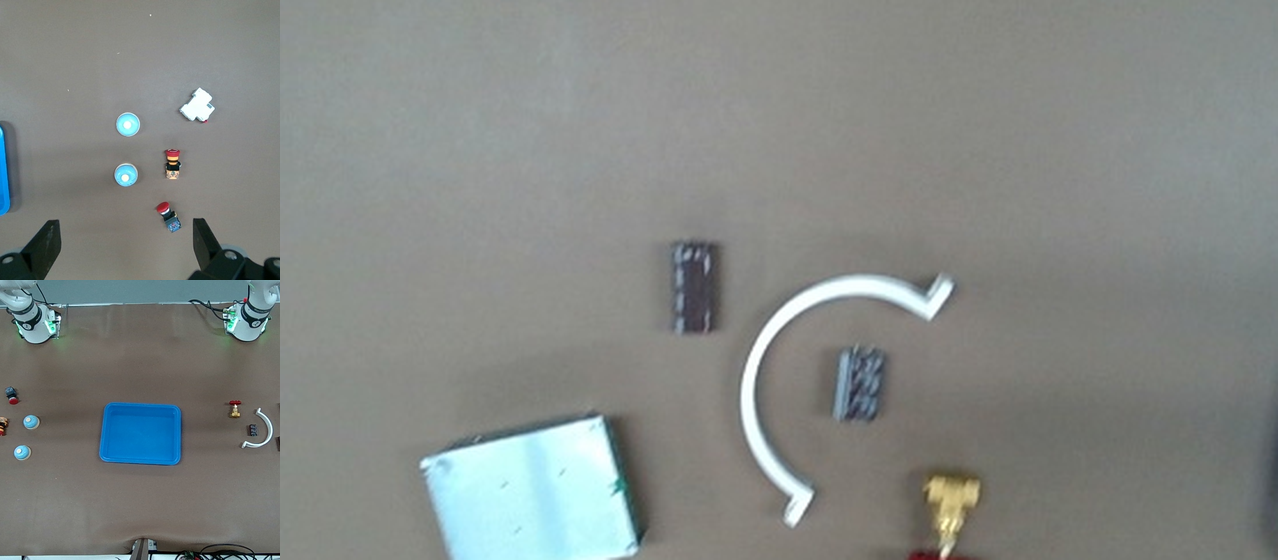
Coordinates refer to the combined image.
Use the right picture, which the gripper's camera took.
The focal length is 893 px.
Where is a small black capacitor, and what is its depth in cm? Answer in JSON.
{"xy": [863, 386], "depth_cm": 60.7}
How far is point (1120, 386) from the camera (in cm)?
62.3
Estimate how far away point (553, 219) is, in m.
0.62
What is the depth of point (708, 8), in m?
0.60
